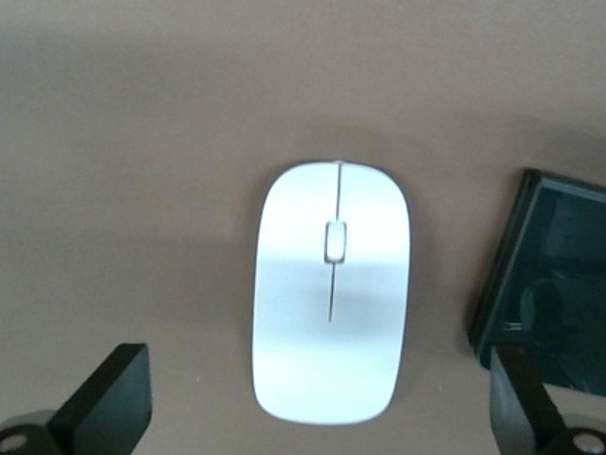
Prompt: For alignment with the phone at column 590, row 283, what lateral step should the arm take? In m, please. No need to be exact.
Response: 0.10 meters right

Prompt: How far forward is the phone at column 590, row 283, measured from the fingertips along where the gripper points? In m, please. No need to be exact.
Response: 0.06 meters

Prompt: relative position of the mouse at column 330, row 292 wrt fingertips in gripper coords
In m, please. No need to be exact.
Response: 0.00 meters right, then 0.01 meters up, then 0.05 meters forward

